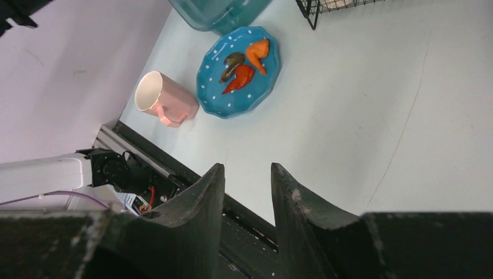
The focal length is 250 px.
**If the gripper shifted slightly left, as seen from its camera, would its distance to the pink mug become smaller or larger?**
smaller

**In a right-to-left scan of the image, is the pink mug met before or after the midpoint?**
after

